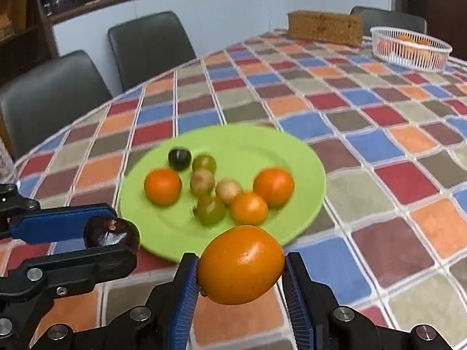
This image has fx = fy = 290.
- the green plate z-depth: 36 cm
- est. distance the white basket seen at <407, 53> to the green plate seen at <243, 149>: 63 cm
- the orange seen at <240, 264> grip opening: 4 cm
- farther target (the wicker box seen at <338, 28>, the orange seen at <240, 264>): The wicker box
